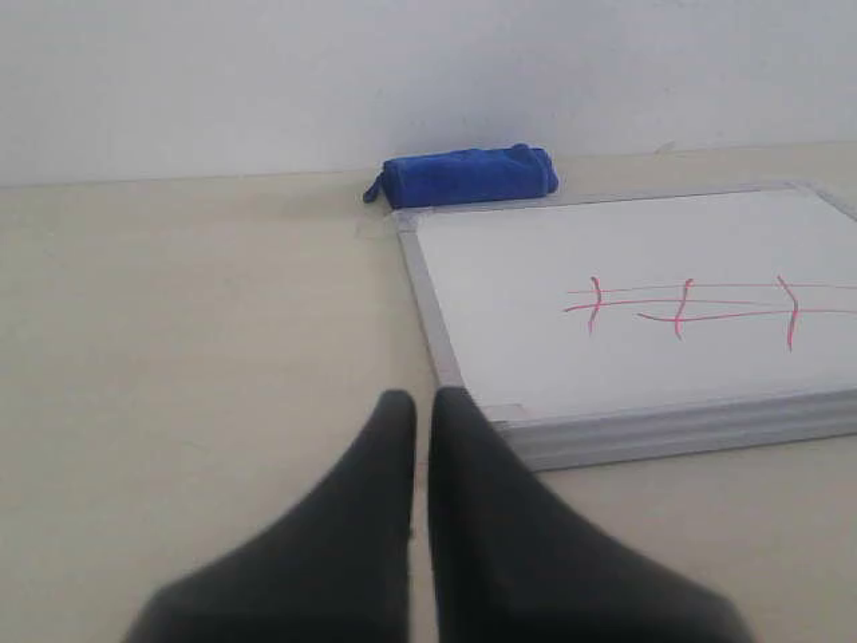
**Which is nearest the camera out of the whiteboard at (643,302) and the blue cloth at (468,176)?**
the whiteboard

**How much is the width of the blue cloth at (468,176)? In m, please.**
0.053 m

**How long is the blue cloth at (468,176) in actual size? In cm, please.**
17.2 cm

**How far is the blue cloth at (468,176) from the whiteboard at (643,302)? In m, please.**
0.201 m

